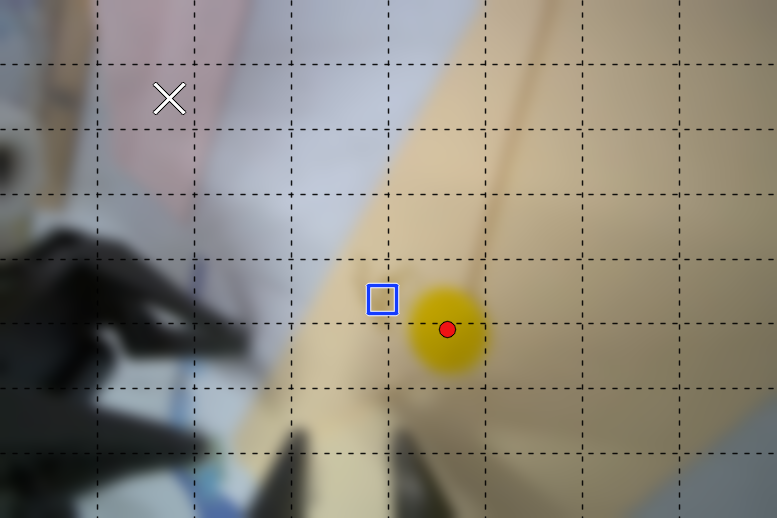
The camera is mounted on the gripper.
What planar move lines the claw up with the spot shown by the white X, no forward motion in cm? 13.2 cm to the left, 9.1 cm up.
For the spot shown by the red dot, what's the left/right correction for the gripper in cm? 3.3 cm to the right.
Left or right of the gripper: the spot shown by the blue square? Right.
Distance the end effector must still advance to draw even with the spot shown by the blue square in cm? 4.1 cm.
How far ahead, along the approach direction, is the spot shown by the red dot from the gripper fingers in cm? 2.5 cm.
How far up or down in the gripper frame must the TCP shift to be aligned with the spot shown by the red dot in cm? 2.4 cm up.
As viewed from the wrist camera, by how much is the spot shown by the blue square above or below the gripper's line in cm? 2.5 cm up.
